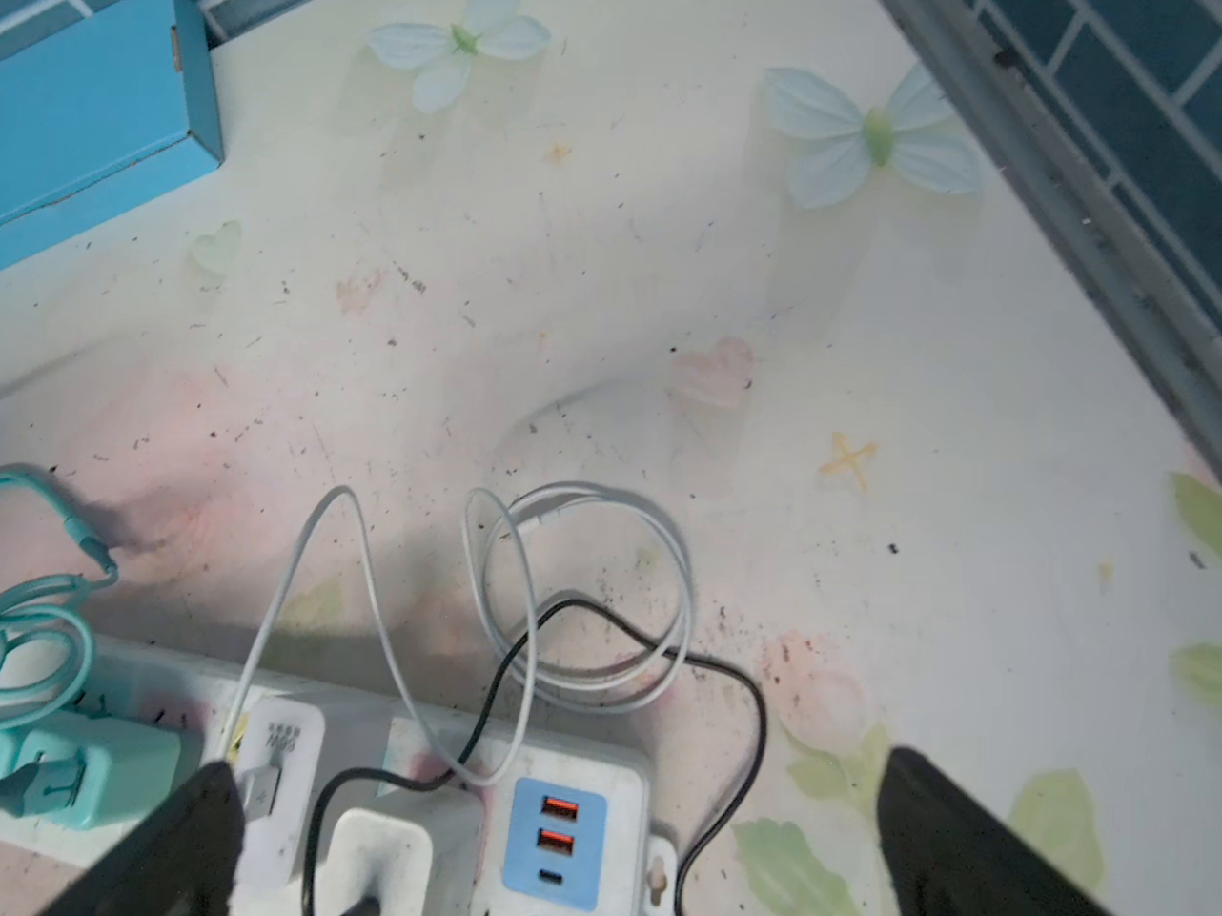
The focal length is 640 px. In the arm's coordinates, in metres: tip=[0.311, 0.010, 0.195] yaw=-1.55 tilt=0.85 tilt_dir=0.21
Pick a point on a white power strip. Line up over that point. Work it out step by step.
White power strip: at (169, 689)
Going straight down, the gripper lands at: (642, 718)
Gap right in the picture ≈ -0.190 m
Gap up in the picture ≈ 0.008 m
Picture right, in the arm's axes = (cos(yaw), sin(yaw)) = (cos(-1.55), sin(-1.55)) = (0.021, -1.000)
Picture up, in the arm's axes = (-sin(yaw), cos(yaw)) = (1.000, 0.021)
Move = gap right * picture right + gap up * picture up = -0.190 * (0.021, -1.000) + 0.008 * (1.000, 0.021) = (0.004, 0.190) m
Goal = tip + move = (0.311, 0.010) + (0.004, 0.190) = (0.315, 0.200) m
Distance to move = sqrt(0.004^2 + 0.190^2) = 0.190 m
Lined up already (within 0.02 m)? 0.190 >= 0.02, so no
